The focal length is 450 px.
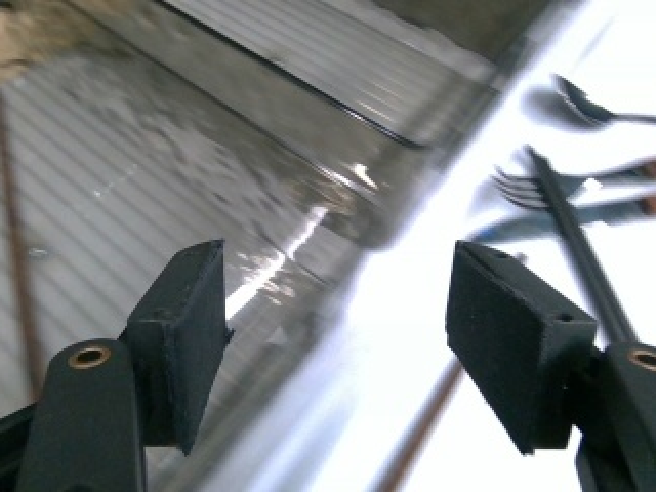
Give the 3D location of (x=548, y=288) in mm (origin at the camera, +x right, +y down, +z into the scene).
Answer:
(39, 7, 81)

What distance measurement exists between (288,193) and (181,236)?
0.193 feet

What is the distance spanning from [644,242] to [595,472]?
0.23 m

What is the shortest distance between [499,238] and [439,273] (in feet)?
0.13

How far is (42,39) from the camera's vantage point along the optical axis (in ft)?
0.84

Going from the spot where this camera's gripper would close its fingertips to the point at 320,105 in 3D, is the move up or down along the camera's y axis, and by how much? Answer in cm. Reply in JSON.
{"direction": "up", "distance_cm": 6.1}

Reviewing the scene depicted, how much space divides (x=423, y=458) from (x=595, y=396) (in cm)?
12.9

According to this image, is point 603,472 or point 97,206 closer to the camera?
point 603,472

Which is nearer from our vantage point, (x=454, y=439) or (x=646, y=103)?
(x=454, y=439)

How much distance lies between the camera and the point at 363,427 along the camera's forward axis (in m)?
0.18

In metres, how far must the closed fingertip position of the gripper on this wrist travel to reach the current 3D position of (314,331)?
0.09

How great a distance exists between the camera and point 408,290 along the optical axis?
0.22 m

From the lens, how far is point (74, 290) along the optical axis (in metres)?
0.20

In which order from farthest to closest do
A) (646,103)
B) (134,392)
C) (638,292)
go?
(646,103), (638,292), (134,392)

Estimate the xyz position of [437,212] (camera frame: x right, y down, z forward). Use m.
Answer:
(0.058, -0.018, 0.241)

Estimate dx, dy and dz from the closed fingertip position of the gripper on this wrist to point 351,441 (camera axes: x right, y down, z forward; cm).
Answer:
(0.7, 7.2, 6.7)

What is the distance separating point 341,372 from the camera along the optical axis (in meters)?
0.19

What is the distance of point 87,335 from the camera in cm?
18.6

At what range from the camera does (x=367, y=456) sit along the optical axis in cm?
17.9

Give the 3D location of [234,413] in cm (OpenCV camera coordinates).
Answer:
(-3.9, 6.9, 18.0)

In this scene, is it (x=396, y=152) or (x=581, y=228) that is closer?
(x=396, y=152)

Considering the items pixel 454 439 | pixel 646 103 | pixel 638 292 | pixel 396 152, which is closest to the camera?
pixel 396 152

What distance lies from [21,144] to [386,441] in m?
0.24

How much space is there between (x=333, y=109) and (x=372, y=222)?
0.198ft

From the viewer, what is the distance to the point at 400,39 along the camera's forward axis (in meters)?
0.31

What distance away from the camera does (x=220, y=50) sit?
181 millimetres

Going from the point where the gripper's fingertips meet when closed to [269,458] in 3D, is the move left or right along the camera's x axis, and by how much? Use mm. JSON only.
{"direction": "left", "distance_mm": 25}
